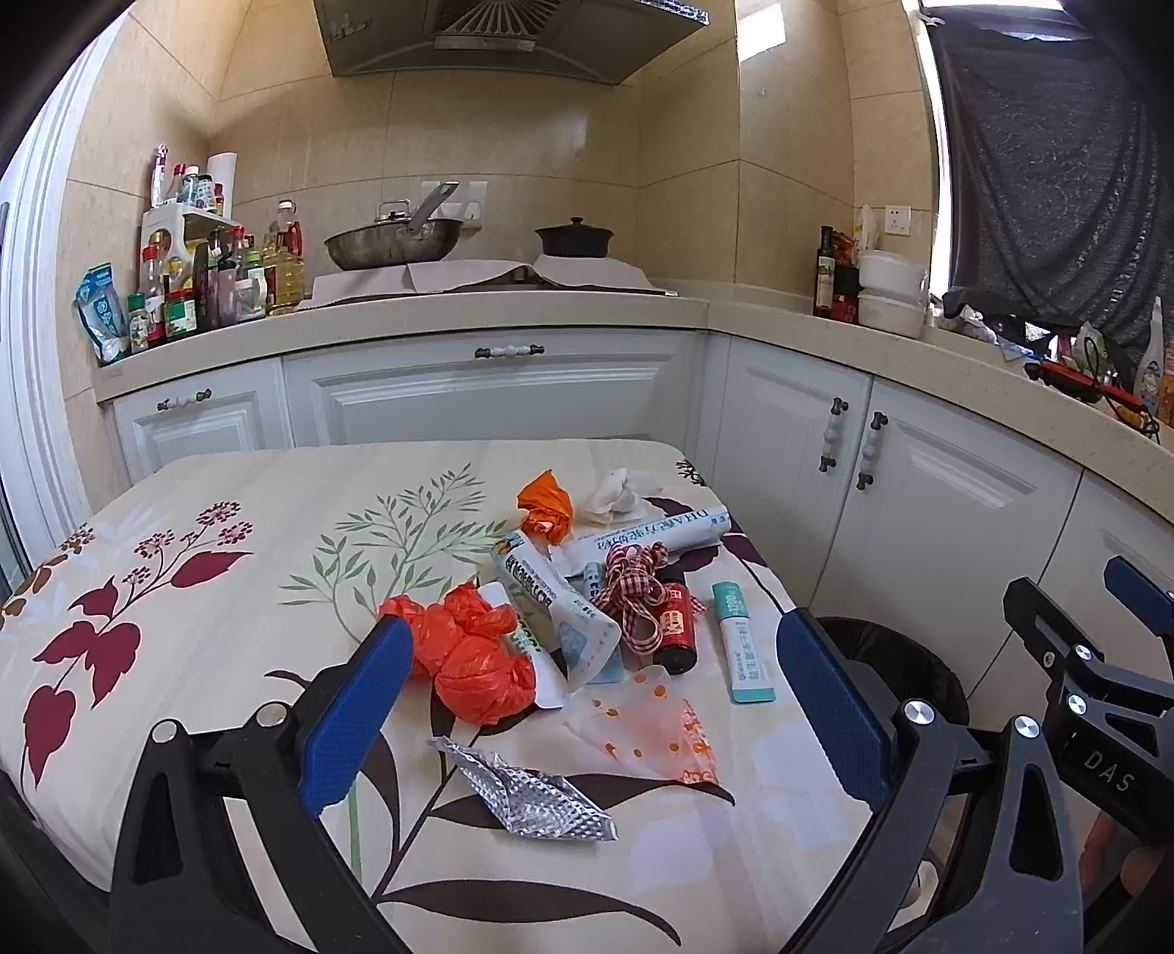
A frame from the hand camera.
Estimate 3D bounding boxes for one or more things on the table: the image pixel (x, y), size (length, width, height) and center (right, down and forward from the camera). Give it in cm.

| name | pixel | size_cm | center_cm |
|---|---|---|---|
| silver foil wrapper | [527, 803] | [7.9, 2.3, 1.8] | [-2.8, 12.8, 14.2] |
| red plastic bag | [479, 681] | [4.5, 2.6, 4.0] | [-4.4, 9.7, 18.3] |
| red cylindrical bottle | [677, 653] | [6.3, 2.2, 2.6] | [4.8, 8.2, 24.4] |

